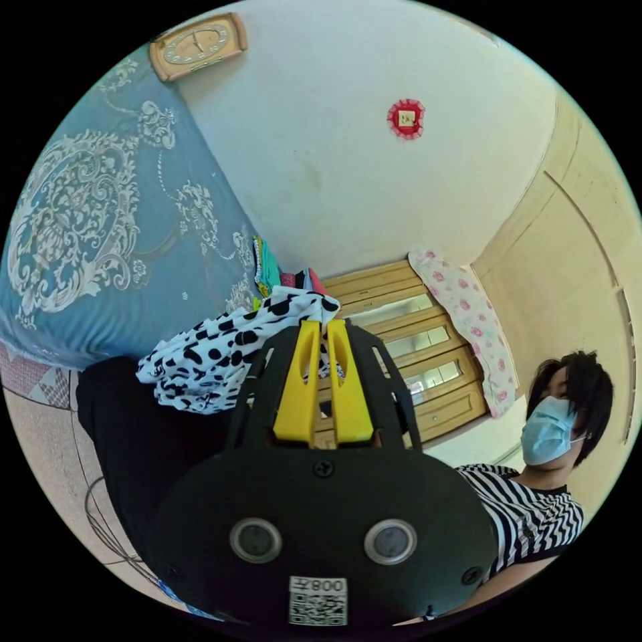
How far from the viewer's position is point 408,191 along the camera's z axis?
1356 mm

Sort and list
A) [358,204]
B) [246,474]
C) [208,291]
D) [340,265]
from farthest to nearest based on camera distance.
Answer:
1. [340,265]
2. [358,204]
3. [208,291]
4. [246,474]

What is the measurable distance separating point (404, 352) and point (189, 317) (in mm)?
2083

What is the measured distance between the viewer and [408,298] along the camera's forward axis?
85.83 inches

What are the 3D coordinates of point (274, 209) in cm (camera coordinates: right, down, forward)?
(-39.9, -94.8, 132.1)

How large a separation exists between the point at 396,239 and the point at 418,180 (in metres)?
0.813

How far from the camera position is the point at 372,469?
0.046m

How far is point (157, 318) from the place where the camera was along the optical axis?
0.383 metres

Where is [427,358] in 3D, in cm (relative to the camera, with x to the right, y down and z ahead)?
(120.3, 36.5, 195.3)

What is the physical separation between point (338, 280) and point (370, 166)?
1.466 meters

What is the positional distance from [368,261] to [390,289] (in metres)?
0.466

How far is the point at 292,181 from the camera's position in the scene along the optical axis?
1.126 m

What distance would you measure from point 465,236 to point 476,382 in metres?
1.992

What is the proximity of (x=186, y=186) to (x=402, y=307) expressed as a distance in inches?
91.47

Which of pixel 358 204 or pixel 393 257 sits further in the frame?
pixel 393 257

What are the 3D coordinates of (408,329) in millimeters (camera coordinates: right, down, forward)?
(1012, 34, 2105)

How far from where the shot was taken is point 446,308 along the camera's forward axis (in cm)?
197.6

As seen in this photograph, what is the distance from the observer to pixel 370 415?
68mm

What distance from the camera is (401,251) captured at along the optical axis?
87.70 inches

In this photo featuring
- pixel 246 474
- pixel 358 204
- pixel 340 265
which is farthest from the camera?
pixel 340 265

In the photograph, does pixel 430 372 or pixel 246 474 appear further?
pixel 430 372

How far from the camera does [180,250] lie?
51.3cm

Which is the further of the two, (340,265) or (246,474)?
(340,265)
